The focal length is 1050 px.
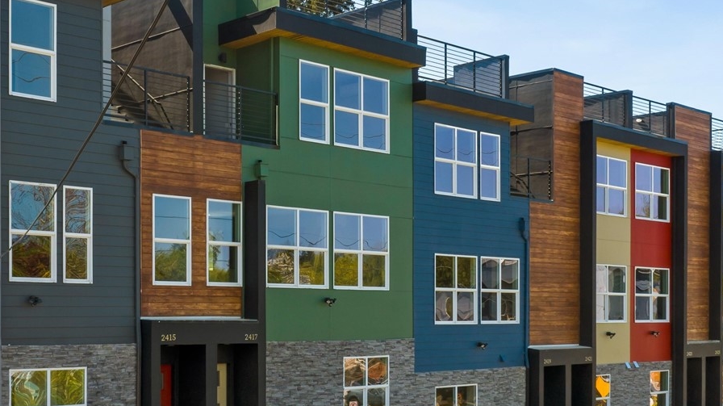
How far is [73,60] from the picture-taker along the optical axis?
15895 mm

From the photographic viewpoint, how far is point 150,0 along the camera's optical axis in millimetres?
19641

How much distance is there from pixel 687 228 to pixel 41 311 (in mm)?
21187

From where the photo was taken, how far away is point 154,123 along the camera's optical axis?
733 inches

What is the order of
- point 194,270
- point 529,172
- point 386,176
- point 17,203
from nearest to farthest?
1. point 17,203
2. point 194,270
3. point 386,176
4. point 529,172

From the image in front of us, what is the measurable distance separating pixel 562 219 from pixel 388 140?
6933mm

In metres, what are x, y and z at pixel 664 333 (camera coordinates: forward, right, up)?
(30.28, 8.43, -3.67)

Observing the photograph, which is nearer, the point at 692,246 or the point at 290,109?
the point at 290,109

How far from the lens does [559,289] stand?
26761 mm

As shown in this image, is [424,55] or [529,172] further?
[529,172]

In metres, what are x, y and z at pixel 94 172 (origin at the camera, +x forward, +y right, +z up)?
(16.25, -4.21, 0.49)

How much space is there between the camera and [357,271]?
21.1 metres

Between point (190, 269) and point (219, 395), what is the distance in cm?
259

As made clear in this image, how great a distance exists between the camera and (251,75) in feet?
65.9

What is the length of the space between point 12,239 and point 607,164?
17.8m

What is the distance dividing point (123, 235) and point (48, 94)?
8.51 ft

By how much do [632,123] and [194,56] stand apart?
1631 cm

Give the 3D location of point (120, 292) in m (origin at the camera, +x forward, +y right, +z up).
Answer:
(16.47, -3.85, -1.43)

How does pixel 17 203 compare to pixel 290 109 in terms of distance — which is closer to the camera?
pixel 17 203

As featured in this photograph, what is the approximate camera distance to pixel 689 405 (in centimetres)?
3128

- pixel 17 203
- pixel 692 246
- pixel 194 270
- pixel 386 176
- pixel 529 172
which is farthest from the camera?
pixel 692 246

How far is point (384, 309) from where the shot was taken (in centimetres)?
2165

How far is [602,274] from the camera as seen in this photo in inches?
1104
